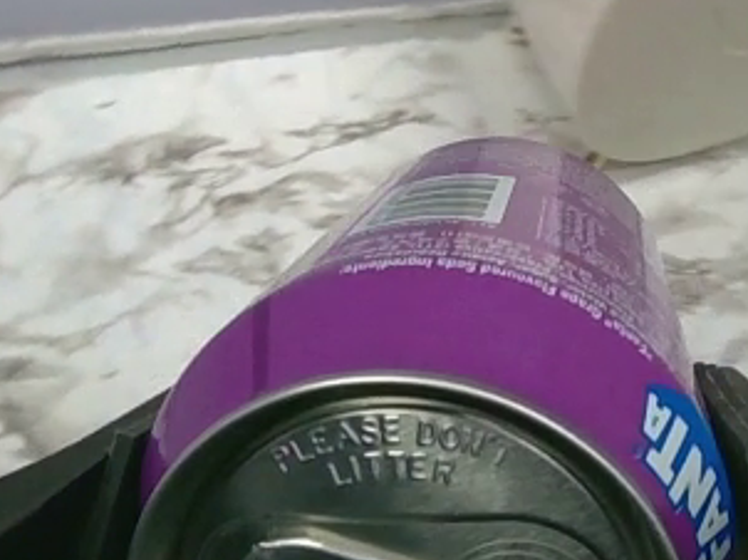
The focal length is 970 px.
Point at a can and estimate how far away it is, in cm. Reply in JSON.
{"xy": [434, 551], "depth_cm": 9.4}
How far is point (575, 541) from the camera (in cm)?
9.3
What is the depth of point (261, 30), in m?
0.70
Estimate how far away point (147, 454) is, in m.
0.11
